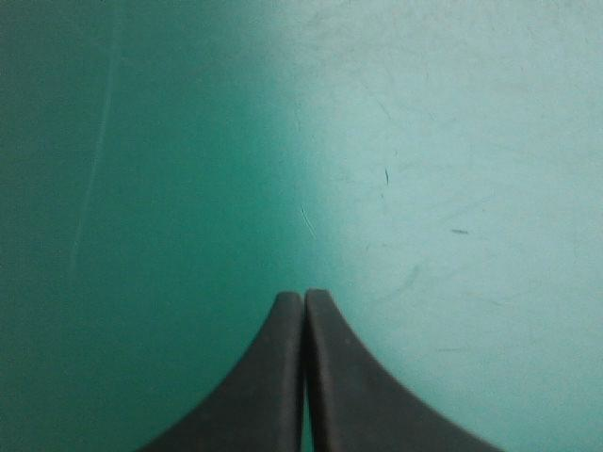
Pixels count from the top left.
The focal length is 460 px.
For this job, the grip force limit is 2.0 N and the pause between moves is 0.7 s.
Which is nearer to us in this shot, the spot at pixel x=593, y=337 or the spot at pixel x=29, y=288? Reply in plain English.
For the spot at pixel x=593, y=337 versus the spot at pixel x=29, y=288, closer to the camera is the spot at pixel x=593, y=337.
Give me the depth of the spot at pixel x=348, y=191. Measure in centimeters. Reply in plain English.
The spot at pixel x=348, y=191 is at a depth of 27.5cm.
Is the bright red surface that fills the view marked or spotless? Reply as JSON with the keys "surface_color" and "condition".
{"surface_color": "teal-green, not red", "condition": "marked with scratches and scuffs"}
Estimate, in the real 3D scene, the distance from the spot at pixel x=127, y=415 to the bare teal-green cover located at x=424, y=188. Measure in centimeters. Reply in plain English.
The bare teal-green cover located at x=424, y=188 lies at a distance from the spot at pixel x=127, y=415 of about 20.6cm.
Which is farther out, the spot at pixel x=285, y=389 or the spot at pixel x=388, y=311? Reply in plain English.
Between the spot at pixel x=285, y=389 and the spot at pixel x=388, y=311, the greater distance from the camera belongs to the spot at pixel x=388, y=311.
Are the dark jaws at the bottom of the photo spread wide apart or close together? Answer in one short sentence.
The jaws are close together.
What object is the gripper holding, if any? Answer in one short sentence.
The gripper isn't visibly holding any object.
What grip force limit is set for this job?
2.0 N
